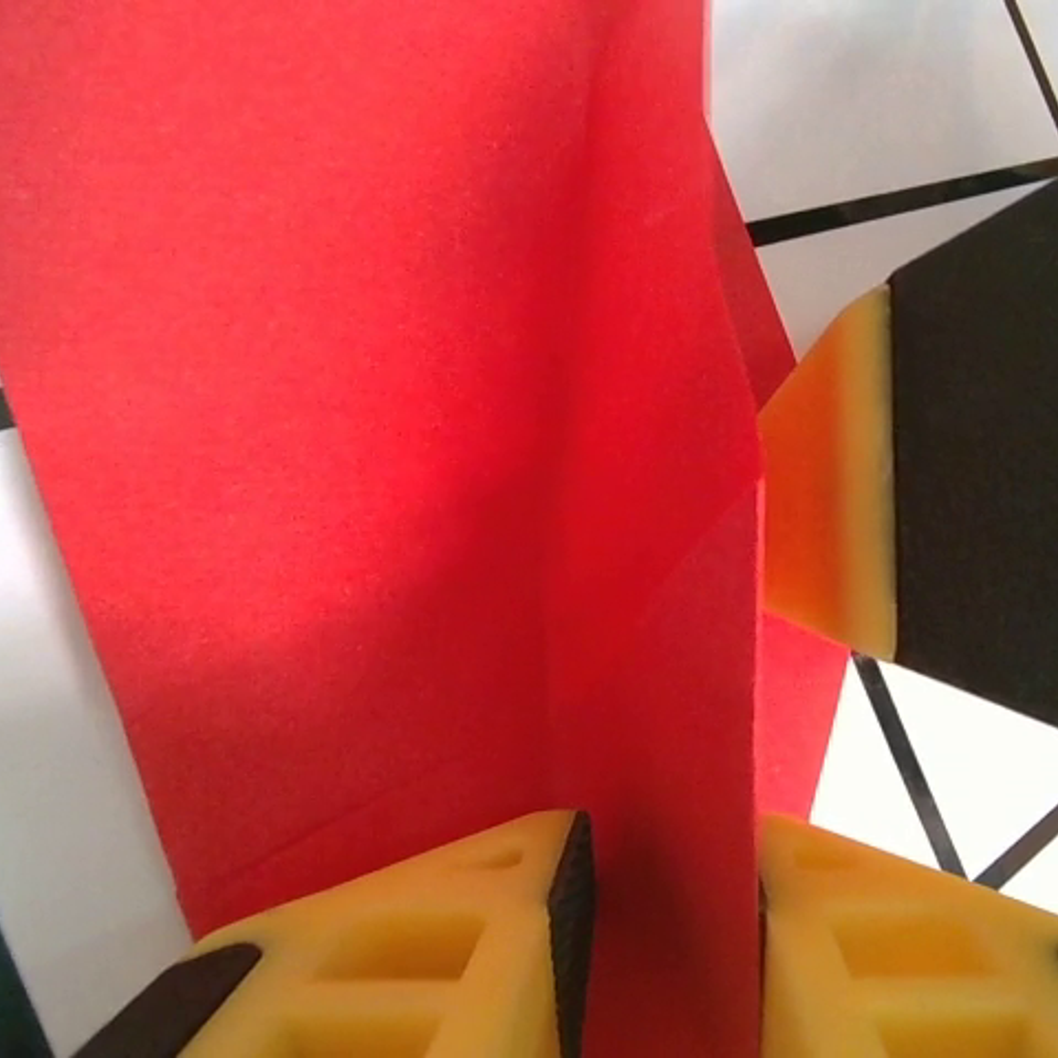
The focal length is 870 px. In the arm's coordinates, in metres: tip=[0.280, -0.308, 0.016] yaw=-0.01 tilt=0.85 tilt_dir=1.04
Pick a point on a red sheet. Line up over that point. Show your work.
Red sheet: pixel (366, 309)
Spot straight below the gripper: (625, 845)
Gap right in the image ≈ -0.035 m
Gap up in the image ≈ 0.060 m
Image right, in the arm's axes = (cos(yaw), sin(yaw)) = (cos(-0.01), sin(-0.01)) = (1.000, -0.010)
Image up, in the arm's axes = (-sin(yaw), cos(yaw)) = (0.010, 1.000)
Move = gap right × image right + gap up × image up = -0.035 × (1.000, -0.010) + 0.060 × (0.010, 1.000) = (-0.034, 0.060) m
Goal = tip + move = (0.280, -0.308) + (-0.034, 0.060) = (0.246, -0.248) m
Length of the move = √((-0.034)² + 0.060²) = 0.069 m
Lined up already (within 0.02 m)? 0.069 ≥ 0.02, so no
